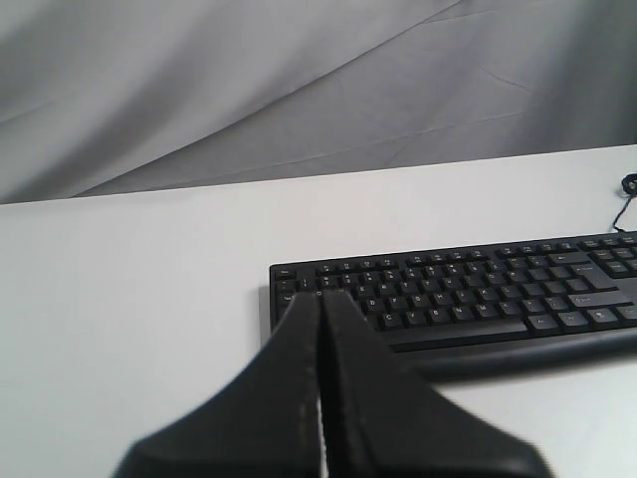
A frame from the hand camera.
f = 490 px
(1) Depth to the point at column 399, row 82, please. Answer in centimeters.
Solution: Approximately 89.2 cm.
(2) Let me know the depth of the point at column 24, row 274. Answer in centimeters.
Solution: Approximately 49.6 cm.
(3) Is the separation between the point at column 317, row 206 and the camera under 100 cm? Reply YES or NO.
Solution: YES.
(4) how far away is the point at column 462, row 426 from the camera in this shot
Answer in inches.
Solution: Approximately 2.5 in.
